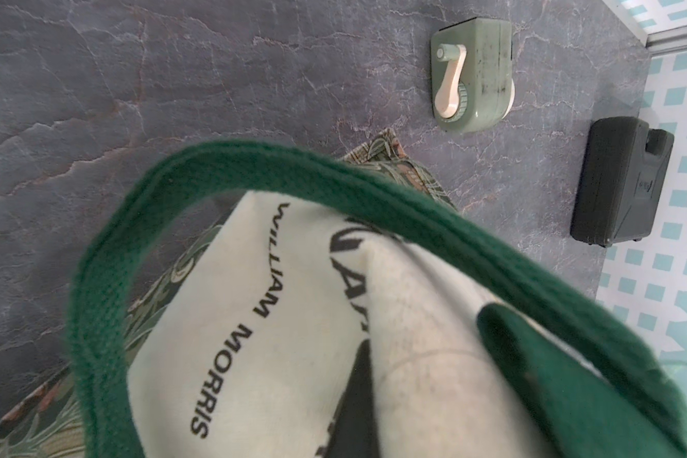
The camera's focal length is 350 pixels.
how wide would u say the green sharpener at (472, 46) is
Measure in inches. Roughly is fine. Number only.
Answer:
3
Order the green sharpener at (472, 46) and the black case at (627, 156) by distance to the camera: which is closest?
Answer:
green sharpener
